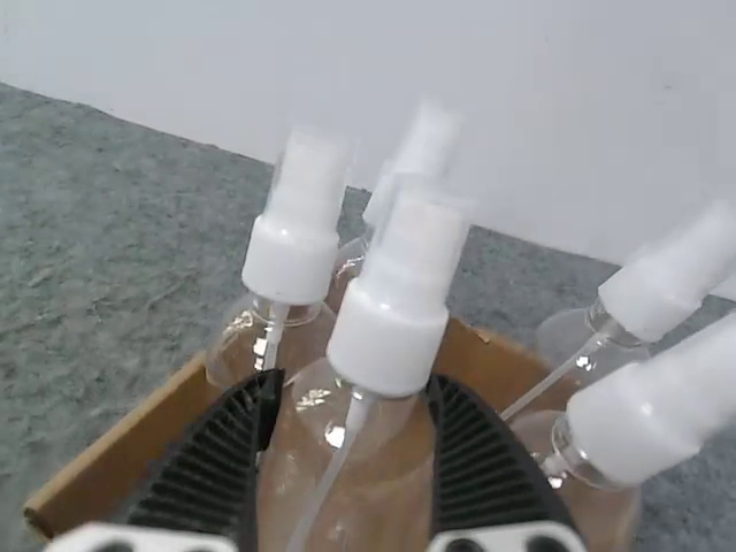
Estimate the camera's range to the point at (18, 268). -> I'd say 274 millimetres.
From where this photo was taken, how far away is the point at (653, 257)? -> 150 millimetres.
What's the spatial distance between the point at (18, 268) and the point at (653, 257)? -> roughly 296 millimetres
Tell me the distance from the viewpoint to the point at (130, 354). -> Close to 247 millimetres.
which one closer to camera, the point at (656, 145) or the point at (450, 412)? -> The nearer one is the point at (450, 412).
